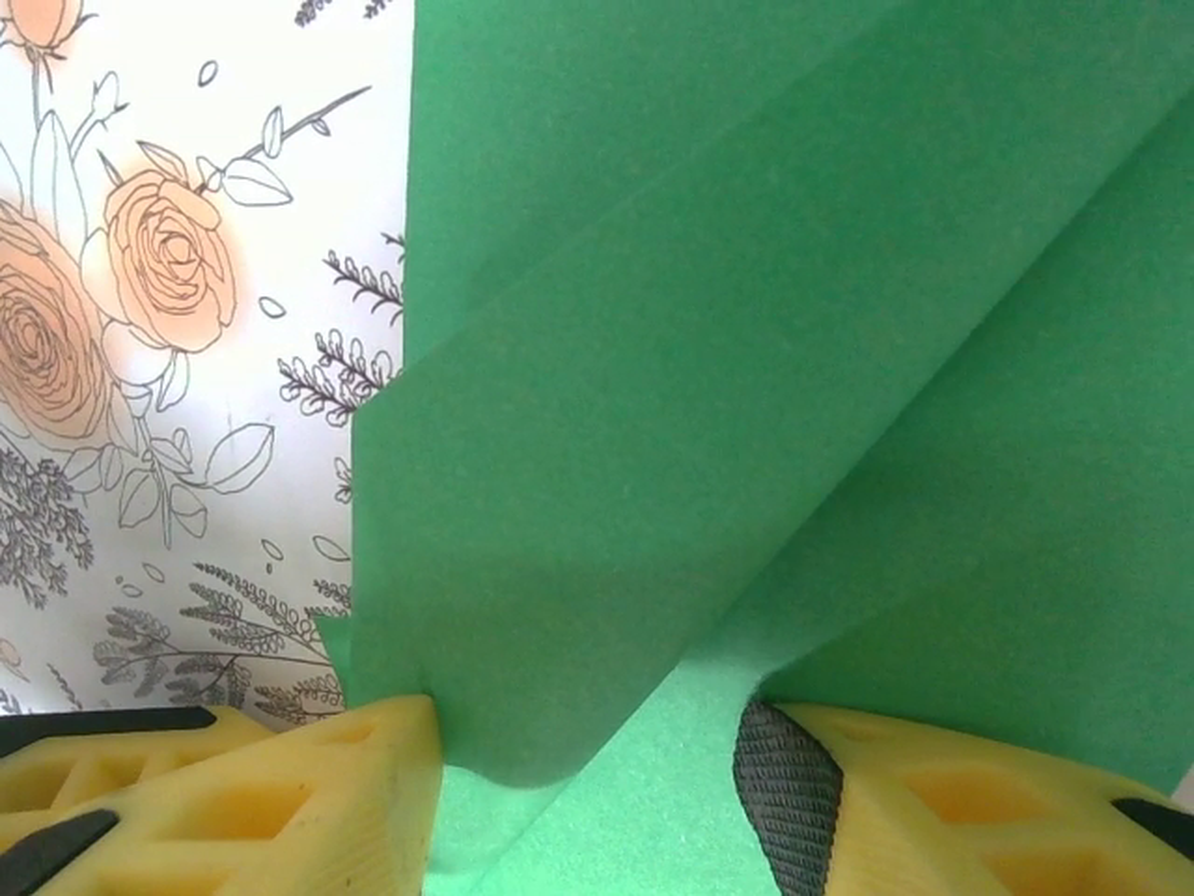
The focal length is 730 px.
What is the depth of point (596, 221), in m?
0.069
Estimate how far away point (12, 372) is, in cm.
13.2
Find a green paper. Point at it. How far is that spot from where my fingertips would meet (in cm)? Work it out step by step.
Where the fingertips would meet: at (611, 725), depth ≈ 9.3 cm
Green paper: at (706, 325), depth ≈ 6.8 cm
Forward = object depth - fingertip depth = 6.8 - 9.3 = -2.5 cm
Right of the fingertips ≈ 0.8 cm
Down from the fingertips ≈ -4.7 cm
Straight-line distance = sqrt(forward^2 + right^2 + down^2) = sqrt((-2.5)^2 + 0.8^2 + (-4.7)^2) = 5.4 cm
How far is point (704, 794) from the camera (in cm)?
9.4
